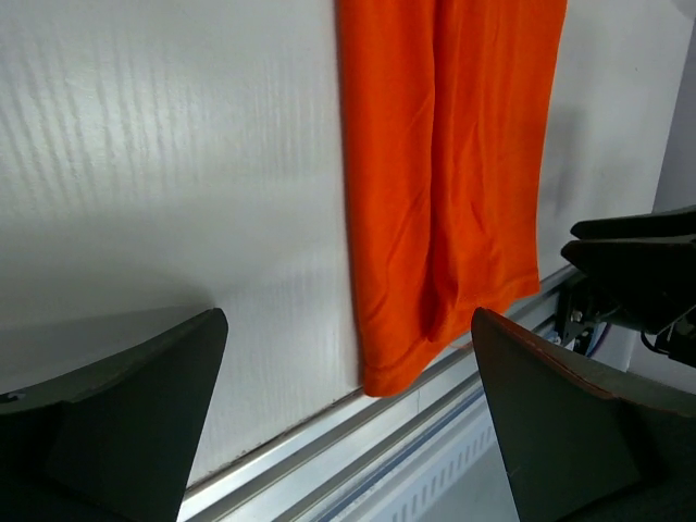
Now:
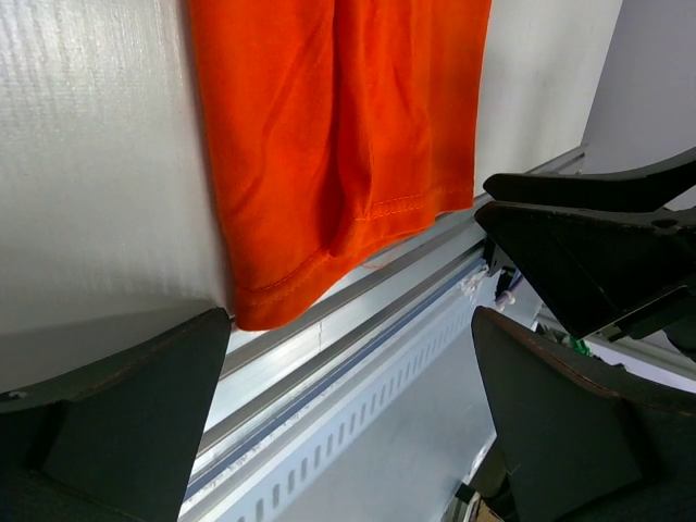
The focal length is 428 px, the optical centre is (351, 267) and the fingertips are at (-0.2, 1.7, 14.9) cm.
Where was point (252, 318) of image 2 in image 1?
[377, 388]
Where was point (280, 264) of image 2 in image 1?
[396, 350]
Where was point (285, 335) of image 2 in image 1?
[393, 400]
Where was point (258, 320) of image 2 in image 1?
[381, 389]
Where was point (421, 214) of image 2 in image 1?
[495, 305]
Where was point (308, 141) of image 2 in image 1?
[413, 264]
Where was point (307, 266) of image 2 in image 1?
[412, 350]
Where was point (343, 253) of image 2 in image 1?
[438, 339]
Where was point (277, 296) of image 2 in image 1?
[394, 372]
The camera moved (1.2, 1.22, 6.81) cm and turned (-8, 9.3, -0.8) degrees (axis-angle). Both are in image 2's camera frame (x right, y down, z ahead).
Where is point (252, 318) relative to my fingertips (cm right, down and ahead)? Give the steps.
Match in image 1: (377, 388)
Lens distortion: small
With the camera's turn undone = (377, 388) rotated by (8, -9.3, 0.8) degrees = (306, 326)
Parallax in x = 306 - 252 = 54 px
Pixels from centre = 306 - 351 = -45 px
Depth = (focal length · move right - pixels from centre · move ahead) / parallax = (428 · 1.2 - (-45) · 6.81) / 54 = (513.6 - (-306.45)) / 54 = 820.05 / 54 = 15.2 cm
Right of the camera = (x - centre x) · depth / focal length = (252 - 351) · 15.2 / 428 = -3.5 cm
Down from the camera = (y - centre y) · depth / focal length = (318 - 267) · 15.2 / 428 = 1.8 cm
From the fingertips = (right, down, depth) - fingertips = (-3.5, 1.8, 15.2) - (-0.2, 1.7, 14.9) = (-3.3, 0.1, 0.3) cm
Between the fingers? maybe
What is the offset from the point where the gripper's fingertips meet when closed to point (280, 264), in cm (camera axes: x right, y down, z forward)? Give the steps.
Match in image 1: (396, 350)
Lens distortion: small
With the camera's turn undone = (396, 350) rotated by (8, -9.3, 0.8) degrees = (325, 289)
Parallax in x = 325 - 280 = 45 px
Pixels from centre = 325 - 351 = -26 px
Depth = (focal length · move right - pixels from centre · move ahead) / parallax = (428 · 1.2 - (-26) · 6.81) / 45 = (513.6 - (-177.06)) / 45 = 690.66 / 45 = 15.3 cm
Right of the camera = (x - centre x) · depth / focal length = (280 - 351) · 15.3 / 428 = -2.5 cm
Down from the camera = (y - centre y) · depth / focal length = (264 - 267) · 15.3 / 428 = -0.1 cm
From the fingertips = (right, down, depth) - fingertips = (-2.5, -0.1, 15.3) - (-0.2, 1.7, 14.9) = (-2.3, -1.8, 0.4) cm
Between the fingers? no
